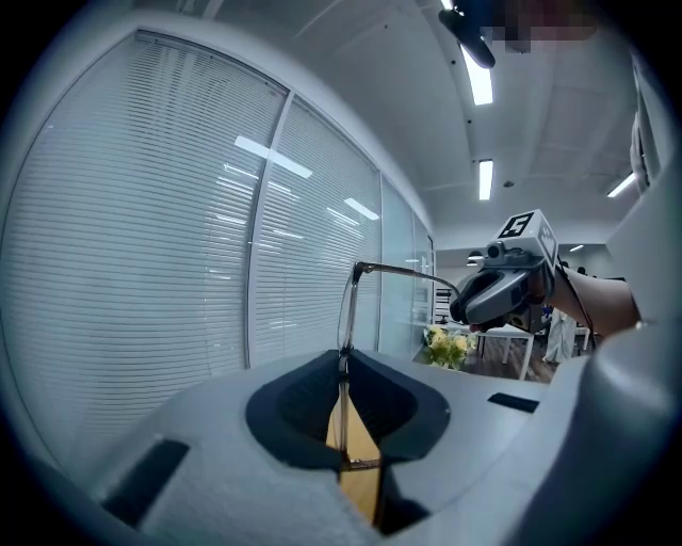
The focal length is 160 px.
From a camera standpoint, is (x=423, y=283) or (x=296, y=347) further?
(x=423, y=283)

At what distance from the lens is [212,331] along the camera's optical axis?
1.572 feet

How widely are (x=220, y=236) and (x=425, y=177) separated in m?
3.444

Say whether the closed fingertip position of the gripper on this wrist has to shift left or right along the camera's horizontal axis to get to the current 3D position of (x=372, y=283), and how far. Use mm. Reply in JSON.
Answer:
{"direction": "right", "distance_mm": 239}

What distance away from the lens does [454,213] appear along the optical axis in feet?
10.878

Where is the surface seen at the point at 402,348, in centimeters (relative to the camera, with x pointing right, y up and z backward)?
(77.0, -98.1, -186.9)

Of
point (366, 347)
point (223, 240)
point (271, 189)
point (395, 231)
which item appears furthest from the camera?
point (395, 231)

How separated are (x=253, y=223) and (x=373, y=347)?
1280 millimetres

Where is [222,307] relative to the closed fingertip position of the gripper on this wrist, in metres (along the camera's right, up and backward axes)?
(-0.456, -0.082, -0.403)

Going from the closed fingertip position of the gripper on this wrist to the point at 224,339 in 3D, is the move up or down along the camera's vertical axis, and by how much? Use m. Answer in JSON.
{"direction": "down", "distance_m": 0.209}

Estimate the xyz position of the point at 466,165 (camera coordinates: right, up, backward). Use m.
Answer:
(2.280, 1.943, -2.194)

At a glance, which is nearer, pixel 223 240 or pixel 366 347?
pixel 223 240

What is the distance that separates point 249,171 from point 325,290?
0.710 meters

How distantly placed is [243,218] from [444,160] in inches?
126.99

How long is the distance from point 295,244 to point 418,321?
2.417 metres

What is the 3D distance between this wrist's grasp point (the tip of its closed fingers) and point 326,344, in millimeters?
891

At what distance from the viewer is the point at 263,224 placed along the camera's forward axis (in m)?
0.637

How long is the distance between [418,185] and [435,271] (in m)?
2.167

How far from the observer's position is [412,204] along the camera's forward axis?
226.7 cm

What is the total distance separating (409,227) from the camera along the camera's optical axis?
2.141 metres

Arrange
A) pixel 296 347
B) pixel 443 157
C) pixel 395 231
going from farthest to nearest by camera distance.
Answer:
pixel 443 157 → pixel 395 231 → pixel 296 347

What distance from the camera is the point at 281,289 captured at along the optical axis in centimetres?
70.4

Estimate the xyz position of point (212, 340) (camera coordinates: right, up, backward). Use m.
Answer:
(-0.480, -0.258, -0.475)

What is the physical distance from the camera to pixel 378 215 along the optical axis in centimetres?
142.3

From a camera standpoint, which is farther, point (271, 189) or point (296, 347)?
point (296, 347)

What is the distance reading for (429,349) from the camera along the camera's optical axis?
0.492 m

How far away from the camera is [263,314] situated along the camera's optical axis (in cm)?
63.3
